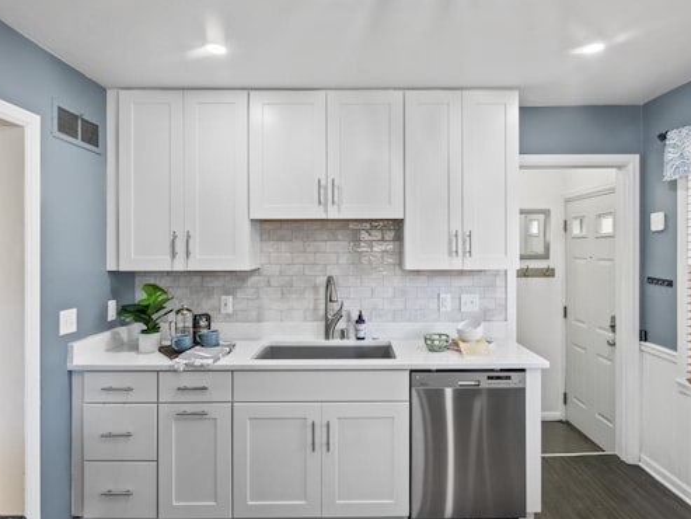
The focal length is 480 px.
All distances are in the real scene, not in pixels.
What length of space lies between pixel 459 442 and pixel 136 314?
1.90 metres

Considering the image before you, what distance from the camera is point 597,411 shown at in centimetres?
368

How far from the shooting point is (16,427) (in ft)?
7.32

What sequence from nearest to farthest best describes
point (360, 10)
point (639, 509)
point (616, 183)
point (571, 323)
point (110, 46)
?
point (360, 10), point (110, 46), point (639, 509), point (616, 183), point (571, 323)

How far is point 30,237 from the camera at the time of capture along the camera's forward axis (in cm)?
223

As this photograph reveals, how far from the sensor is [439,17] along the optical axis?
6.46 ft

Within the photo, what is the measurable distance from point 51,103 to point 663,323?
370 centimetres

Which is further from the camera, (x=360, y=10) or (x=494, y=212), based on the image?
(x=494, y=212)

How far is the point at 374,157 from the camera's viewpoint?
2866 millimetres

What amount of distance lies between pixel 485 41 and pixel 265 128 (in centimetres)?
133

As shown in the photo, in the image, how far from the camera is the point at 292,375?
8.32ft

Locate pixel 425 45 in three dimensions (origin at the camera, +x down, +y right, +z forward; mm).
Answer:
(-1014, 380, 2251)

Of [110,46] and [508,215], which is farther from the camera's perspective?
[508,215]

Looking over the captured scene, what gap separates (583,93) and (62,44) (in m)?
2.88

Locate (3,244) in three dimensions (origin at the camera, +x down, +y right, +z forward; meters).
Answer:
(-0.07, -1.54, 2.21)

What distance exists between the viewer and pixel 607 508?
8.98 ft

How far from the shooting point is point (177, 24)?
2.06 metres

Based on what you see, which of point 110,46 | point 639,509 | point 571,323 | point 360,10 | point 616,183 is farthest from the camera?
point 571,323

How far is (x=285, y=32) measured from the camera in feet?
7.00

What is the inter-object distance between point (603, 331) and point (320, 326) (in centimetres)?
215

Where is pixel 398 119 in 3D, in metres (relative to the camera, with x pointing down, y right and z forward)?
(-0.84, 0.32, 2.86)

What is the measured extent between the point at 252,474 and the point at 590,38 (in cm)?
270

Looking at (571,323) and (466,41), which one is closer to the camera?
(466,41)
